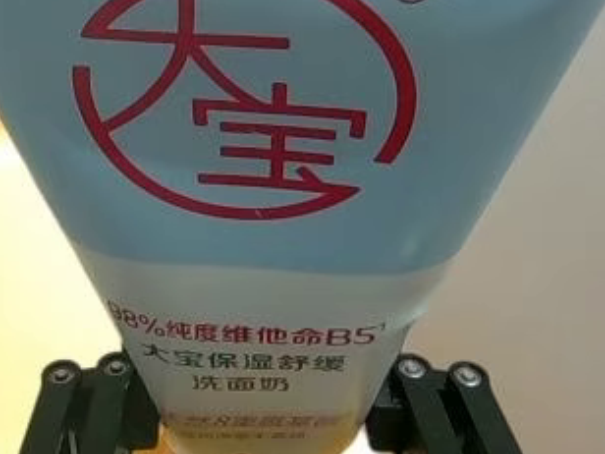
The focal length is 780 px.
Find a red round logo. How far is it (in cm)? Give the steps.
Position in the image: (275, 140)
Opposite edges: (73, 88), (417, 88)
Apparent size = 417 − 73 = 344 px
Real size ≈ 3.7 cm
Distance = focal length × real size / apparent size = 780 × 3.7 / 344 = 8.4 cm
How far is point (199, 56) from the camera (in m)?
0.08
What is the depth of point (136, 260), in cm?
10.6
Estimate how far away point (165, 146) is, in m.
0.09
